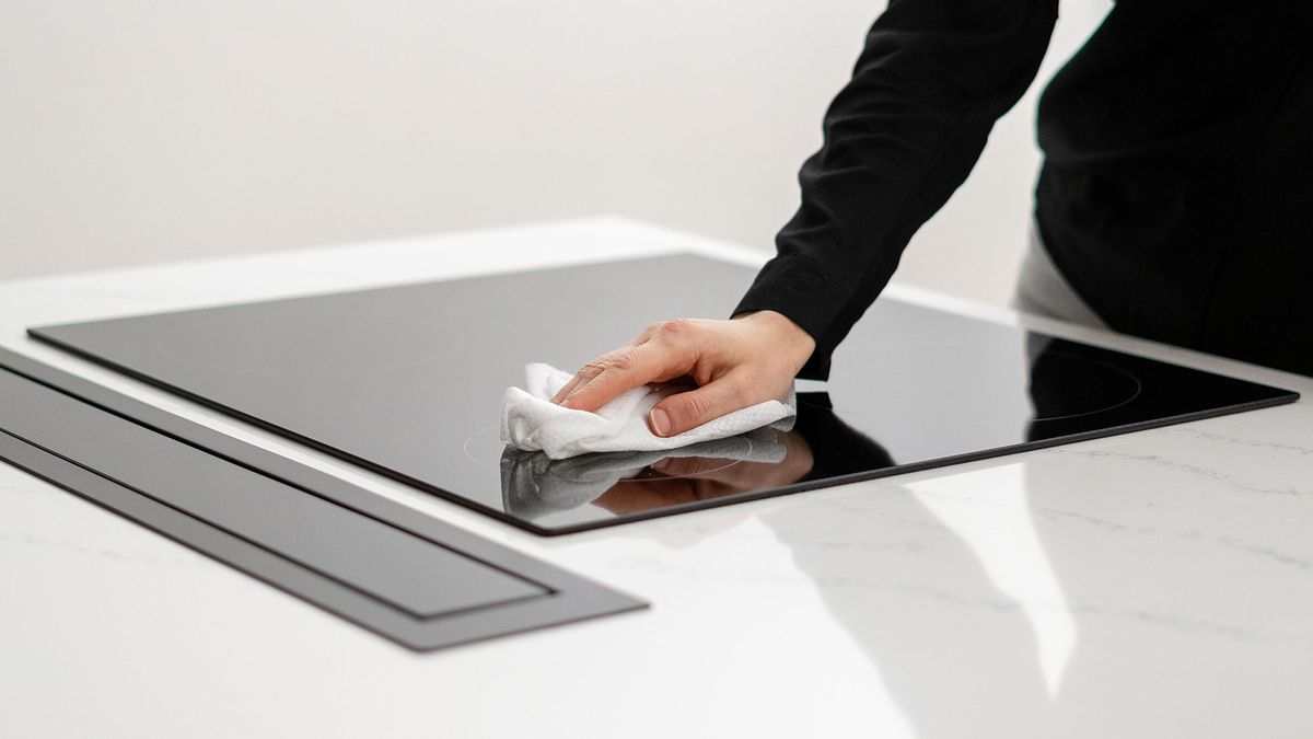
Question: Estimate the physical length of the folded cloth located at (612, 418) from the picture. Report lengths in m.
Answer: ~0.159 metres

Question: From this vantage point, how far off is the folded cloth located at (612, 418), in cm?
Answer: ~133.6 centimetres

